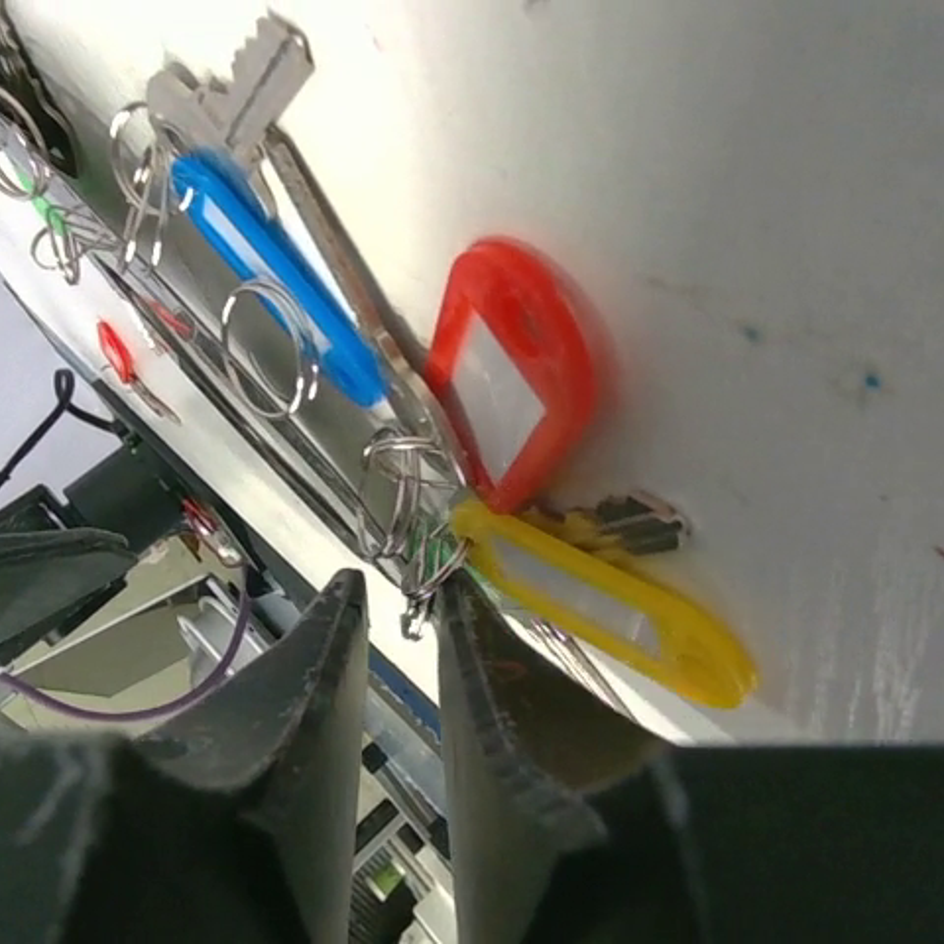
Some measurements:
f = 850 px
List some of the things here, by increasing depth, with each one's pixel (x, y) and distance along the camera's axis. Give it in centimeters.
- red key tag: [510, 362]; 9.9 cm
- silver key: [272, 67]; 9.9 cm

